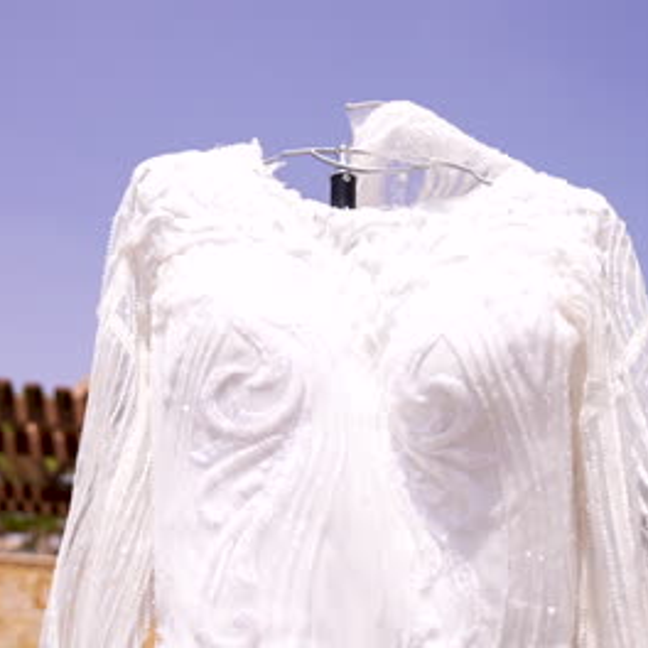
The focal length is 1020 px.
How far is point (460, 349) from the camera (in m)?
0.665
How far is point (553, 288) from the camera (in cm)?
68.7
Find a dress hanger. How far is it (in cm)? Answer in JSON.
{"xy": [371, 170], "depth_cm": 82.6}
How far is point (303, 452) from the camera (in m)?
0.668
